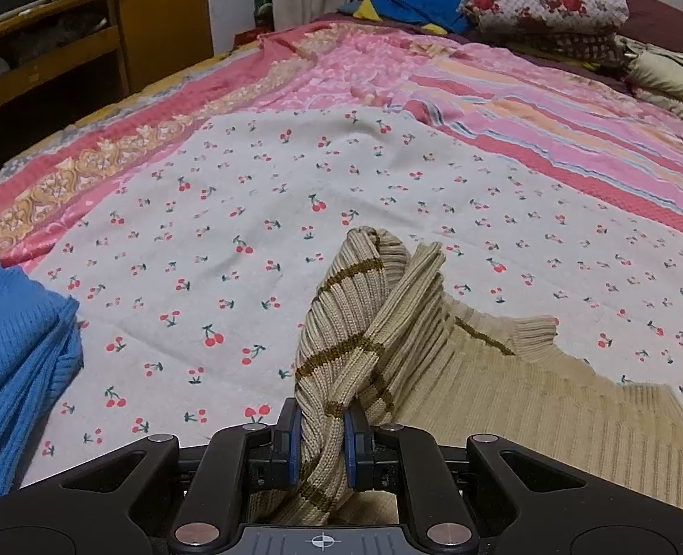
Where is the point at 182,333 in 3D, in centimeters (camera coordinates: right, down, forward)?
(-10.4, 3.6, 26.7)

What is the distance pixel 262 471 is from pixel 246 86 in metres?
0.693

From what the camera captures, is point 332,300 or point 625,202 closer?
point 332,300

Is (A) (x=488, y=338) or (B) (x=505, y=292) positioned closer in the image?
(A) (x=488, y=338)

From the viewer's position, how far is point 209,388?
23.9 centimetres

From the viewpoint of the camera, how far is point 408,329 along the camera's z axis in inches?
6.47

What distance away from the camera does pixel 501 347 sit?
0.253 m

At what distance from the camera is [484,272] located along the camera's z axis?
1.054 ft

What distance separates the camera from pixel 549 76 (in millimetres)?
821

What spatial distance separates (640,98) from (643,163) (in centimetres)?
92.9

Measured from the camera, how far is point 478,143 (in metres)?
0.494

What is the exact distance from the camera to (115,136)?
0.502 meters

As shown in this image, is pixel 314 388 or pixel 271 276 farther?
pixel 271 276

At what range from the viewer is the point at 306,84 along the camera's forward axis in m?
0.640

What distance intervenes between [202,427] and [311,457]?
12.7 centimetres

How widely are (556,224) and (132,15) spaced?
1.160 meters

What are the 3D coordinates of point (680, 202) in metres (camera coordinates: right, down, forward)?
(0.456, -0.109, 0.440)

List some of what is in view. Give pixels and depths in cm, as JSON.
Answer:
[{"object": "wooden cabinet", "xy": [36, 63], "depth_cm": 73.6}]
